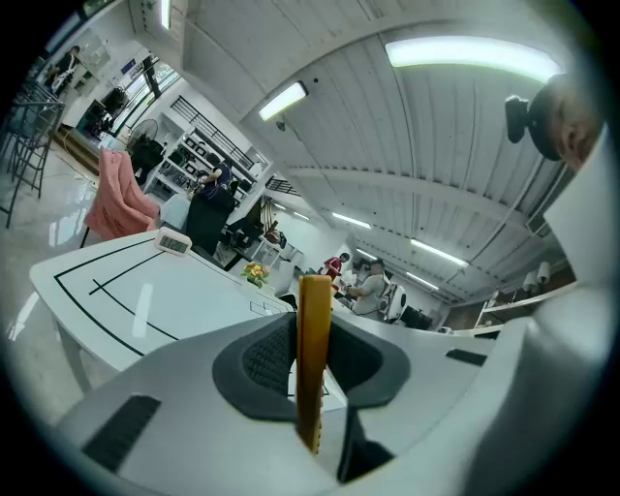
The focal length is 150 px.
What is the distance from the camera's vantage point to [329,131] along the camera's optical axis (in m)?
2.03

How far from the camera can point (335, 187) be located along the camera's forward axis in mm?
3548

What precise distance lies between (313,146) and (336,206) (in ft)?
7.30

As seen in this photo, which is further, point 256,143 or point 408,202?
point 256,143

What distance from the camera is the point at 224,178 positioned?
1788 mm

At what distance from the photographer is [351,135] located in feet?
6.14

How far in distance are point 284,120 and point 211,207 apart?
2453 mm

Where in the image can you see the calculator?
(313, 354)

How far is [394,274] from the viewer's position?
4946 millimetres

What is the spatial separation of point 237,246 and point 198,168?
6.508 feet

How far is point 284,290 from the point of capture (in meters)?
1.62

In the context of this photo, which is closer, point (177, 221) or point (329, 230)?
point (177, 221)

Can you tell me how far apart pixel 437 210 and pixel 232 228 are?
3.73 meters

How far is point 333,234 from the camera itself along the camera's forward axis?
16.658ft

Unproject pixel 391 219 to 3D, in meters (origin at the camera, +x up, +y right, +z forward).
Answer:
(0.602, 2.020, 3.232)

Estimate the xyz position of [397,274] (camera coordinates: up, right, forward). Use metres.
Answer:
(-1.141, 3.340, 4.914)

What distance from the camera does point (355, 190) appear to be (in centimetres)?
314.9

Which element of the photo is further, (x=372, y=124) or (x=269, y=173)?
(x=269, y=173)
